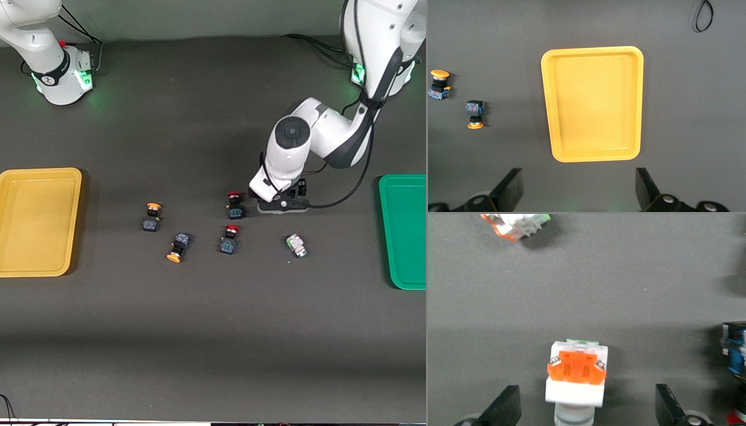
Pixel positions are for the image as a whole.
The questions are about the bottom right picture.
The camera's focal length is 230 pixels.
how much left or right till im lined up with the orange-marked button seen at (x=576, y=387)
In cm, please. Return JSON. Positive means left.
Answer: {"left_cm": 0.6}
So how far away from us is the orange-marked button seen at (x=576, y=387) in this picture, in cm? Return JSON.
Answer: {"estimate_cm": 14.5}
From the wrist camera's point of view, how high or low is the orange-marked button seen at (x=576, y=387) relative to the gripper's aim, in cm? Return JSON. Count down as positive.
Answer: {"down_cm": -1.7}
